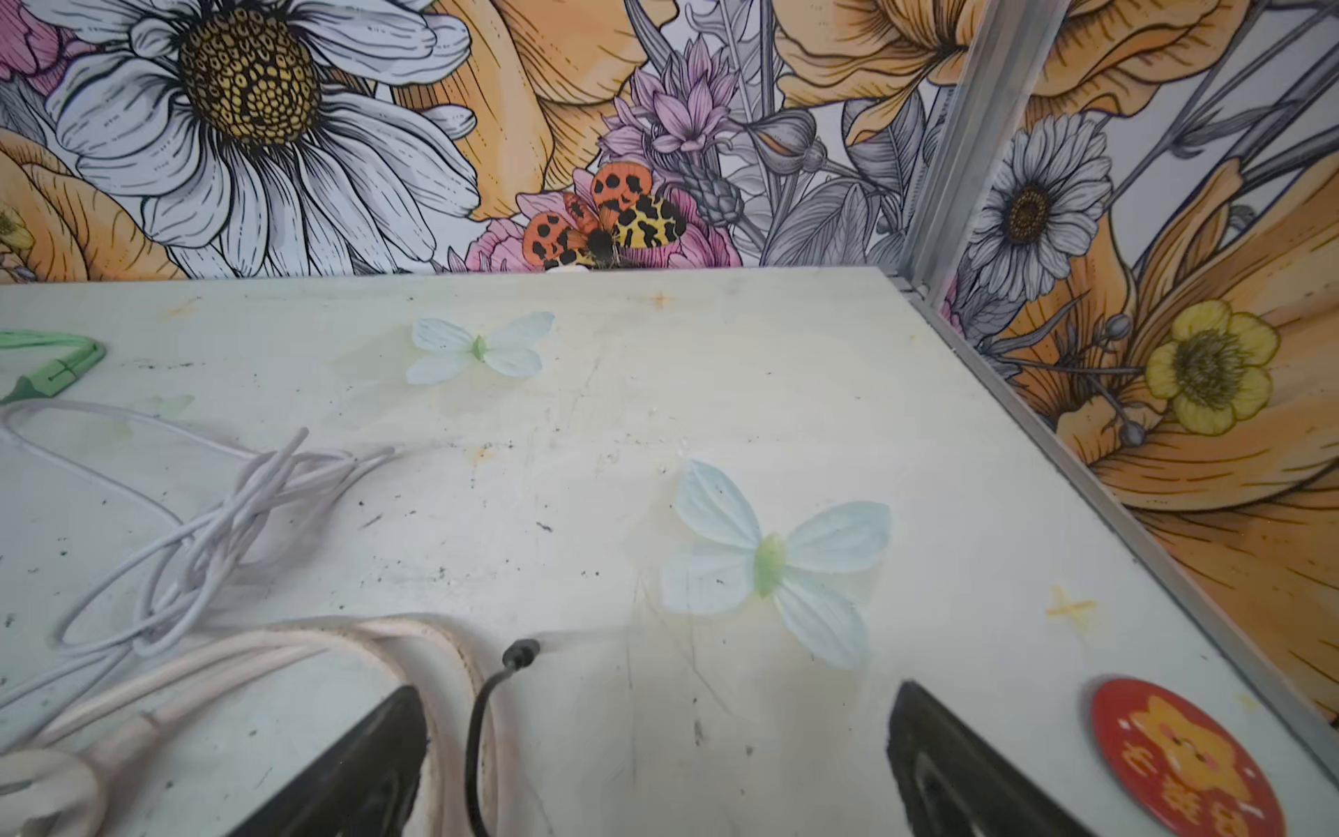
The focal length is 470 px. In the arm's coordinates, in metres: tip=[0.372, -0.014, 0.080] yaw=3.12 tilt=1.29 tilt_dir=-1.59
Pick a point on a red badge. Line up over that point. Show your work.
Red badge: at (1178, 762)
Going straight down, the gripper lands at: (653, 810)
Offset right in the image ≈ 0.173 m
Offset up in the image ≈ 0.010 m
Image right, in the arm's axes = (cos(yaw), sin(yaw)) = (cos(3.12), sin(3.12)) = (-1.000, 0.022)
Image up, in the arm's axes = (-sin(yaw), cos(yaw)) = (-0.022, -1.000)
Move = offset right × image right + offset up × image up = 0.173 × (-1.000, 0.022) + 0.010 × (-0.022, -1.000) = (-0.173, -0.006) m
Target = tip + move = (0.372, -0.014) + (-0.173, -0.006) = (0.199, -0.020) m
Distance to move = √((-0.173)² + (-0.006)²) = 0.173 m
Lined up to begin with (within 0.02 m)? 0.173 ≥ 0.02, so no
